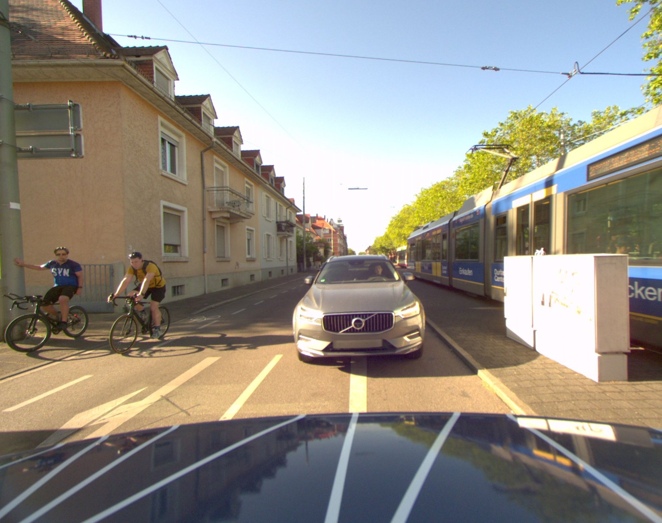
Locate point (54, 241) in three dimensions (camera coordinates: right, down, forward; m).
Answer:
(-8.47, -0.60, 10.01)

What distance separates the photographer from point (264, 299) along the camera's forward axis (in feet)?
45.0

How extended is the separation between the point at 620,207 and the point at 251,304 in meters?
12.0

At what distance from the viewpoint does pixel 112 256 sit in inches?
387

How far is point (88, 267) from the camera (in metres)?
9.94

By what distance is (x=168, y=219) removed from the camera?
40.8 feet

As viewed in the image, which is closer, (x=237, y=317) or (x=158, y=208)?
(x=237, y=317)

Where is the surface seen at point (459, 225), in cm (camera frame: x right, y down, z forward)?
(458, -127, 1030)

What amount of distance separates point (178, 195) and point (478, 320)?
1204cm

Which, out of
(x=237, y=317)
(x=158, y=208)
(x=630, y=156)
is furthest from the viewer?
(x=158, y=208)

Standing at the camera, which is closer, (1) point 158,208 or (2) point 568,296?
(2) point 568,296

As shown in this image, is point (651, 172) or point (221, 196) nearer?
point (651, 172)

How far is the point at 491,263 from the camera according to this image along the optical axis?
7.87 metres

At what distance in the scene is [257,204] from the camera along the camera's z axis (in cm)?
2212

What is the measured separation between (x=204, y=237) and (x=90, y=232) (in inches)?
190

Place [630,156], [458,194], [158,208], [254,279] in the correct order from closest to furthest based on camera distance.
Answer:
[630,156]
[158,208]
[254,279]
[458,194]

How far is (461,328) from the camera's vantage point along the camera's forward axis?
20.7 feet

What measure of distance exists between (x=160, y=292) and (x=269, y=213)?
64.5 ft

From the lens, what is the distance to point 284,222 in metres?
27.1

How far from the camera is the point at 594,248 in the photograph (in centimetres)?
603

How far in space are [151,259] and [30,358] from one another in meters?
5.59

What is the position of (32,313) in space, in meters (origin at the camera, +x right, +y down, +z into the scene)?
(-5.38, 0.95, 5.93)

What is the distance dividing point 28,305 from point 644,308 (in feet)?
31.8
